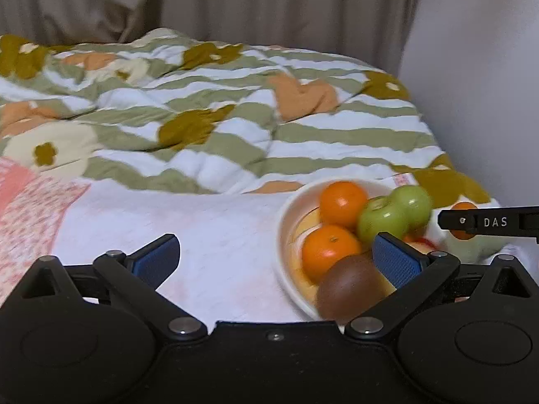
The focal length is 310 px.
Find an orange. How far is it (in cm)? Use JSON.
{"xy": [327, 244], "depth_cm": 28.0}
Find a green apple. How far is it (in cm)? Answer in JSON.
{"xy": [380, 215], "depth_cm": 28.3}
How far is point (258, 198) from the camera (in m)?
0.394
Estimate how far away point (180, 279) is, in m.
0.286
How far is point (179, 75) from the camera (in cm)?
96.6
